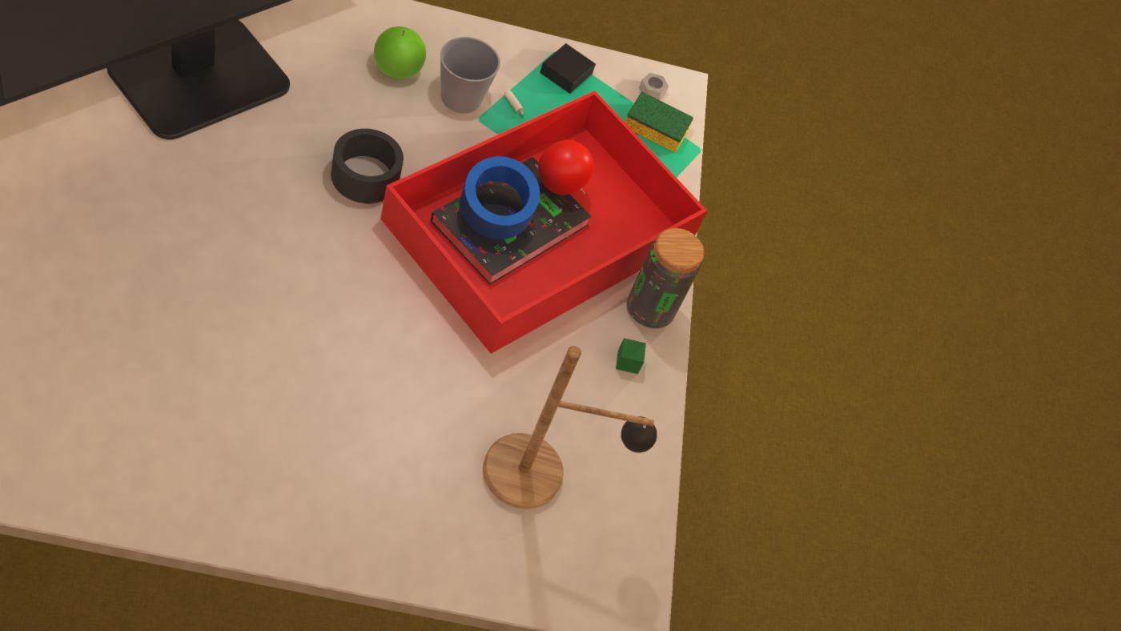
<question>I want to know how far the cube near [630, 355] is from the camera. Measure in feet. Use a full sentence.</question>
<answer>The depth of the cube near [630, 355] is 6.0ft.</answer>
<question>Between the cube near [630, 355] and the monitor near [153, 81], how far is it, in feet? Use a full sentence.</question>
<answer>The actual distance between the monitor near [153, 81] and the cube near [630, 355] is close to 2.6ft.</answer>
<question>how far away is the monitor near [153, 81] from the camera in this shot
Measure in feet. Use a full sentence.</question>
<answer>From the lens, the monitor near [153, 81] is about 6.3ft away.</answer>
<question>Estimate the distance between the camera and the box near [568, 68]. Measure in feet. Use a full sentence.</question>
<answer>From the viewpoint of this photo, the box near [568, 68] is 6.9ft away.</answer>
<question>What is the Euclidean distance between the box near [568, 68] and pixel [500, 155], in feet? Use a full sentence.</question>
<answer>The 3D distance between the box near [568, 68] and pixel [500, 155] comes to 0.7ft.</answer>
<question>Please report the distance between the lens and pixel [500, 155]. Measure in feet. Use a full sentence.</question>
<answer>From the lens, pixel [500, 155] is about 6.4ft away.</answer>
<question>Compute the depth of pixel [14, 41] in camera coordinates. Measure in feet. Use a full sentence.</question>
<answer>The estimated depth of pixel [14, 41] from the camera is 5.5ft.</answer>
